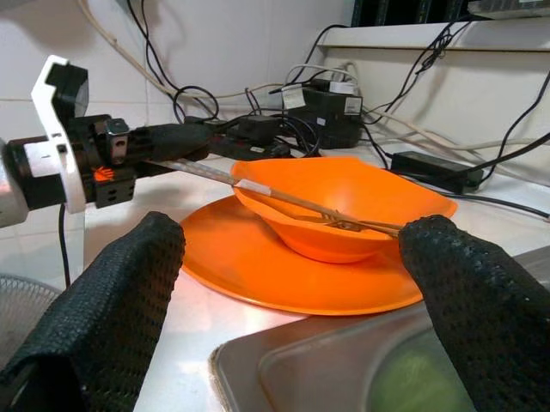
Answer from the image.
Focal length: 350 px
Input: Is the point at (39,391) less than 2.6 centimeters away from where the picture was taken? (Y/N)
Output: N
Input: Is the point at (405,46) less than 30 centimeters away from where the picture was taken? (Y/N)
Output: N
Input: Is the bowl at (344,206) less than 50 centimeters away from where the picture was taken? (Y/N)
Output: Y
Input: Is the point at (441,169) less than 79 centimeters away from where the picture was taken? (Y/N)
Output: Y
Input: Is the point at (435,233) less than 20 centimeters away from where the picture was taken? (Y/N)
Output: Y
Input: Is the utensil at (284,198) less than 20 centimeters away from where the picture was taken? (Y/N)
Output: N
